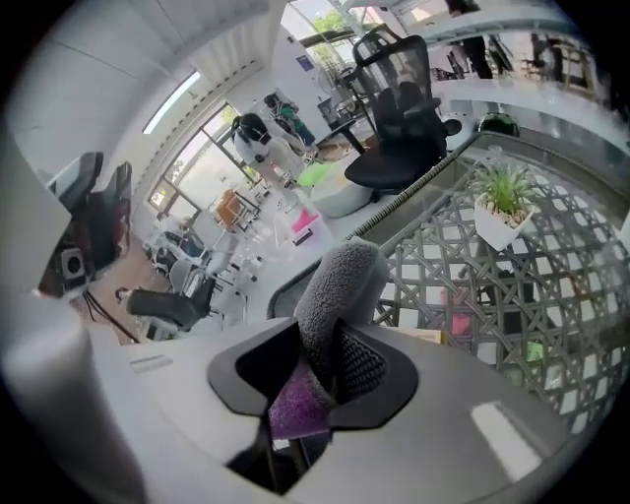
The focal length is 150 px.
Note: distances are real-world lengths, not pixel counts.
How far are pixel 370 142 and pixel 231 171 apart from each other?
3.33 metres

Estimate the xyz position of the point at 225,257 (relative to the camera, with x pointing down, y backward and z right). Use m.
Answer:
(0.126, -1.373, -0.933)

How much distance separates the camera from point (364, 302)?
9.2cm

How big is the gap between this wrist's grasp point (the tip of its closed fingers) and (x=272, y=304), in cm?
16.2

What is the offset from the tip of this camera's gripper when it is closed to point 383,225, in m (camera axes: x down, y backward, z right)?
(-0.084, -0.116, 0.113)

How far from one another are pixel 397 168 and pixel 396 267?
0.64 meters

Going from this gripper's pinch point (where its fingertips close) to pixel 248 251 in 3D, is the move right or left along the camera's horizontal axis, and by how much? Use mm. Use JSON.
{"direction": "left", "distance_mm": 1048}

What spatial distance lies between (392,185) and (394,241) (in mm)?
565

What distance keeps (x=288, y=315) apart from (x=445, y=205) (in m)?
0.30

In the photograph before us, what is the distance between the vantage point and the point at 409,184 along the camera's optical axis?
1.806 ft

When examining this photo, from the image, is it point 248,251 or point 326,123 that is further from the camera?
point 326,123

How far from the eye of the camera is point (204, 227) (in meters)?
1.43

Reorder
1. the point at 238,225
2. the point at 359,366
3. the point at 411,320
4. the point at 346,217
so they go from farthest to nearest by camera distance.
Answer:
the point at 238,225
the point at 346,217
the point at 411,320
the point at 359,366

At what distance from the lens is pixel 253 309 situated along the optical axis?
130.7cm

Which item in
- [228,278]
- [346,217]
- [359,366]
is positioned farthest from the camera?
[228,278]

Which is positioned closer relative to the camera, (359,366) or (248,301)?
(359,366)

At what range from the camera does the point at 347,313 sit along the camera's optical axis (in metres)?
0.08

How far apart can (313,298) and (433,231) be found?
0.19 m

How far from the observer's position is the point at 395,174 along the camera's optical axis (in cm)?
59.1

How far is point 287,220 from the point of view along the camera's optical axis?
5.132ft

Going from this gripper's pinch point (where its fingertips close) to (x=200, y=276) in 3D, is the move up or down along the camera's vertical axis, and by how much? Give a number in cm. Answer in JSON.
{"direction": "down", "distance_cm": 34.7}

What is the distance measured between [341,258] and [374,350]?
5.5 cm

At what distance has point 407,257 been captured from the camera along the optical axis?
0.580ft

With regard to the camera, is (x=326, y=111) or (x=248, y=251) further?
(x=326, y=111)

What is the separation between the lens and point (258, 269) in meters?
1.70

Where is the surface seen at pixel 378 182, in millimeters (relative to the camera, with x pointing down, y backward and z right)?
(-315, -680, 310)

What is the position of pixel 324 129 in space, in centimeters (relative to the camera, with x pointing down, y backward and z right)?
(-270.9, -293.7, 17.5)
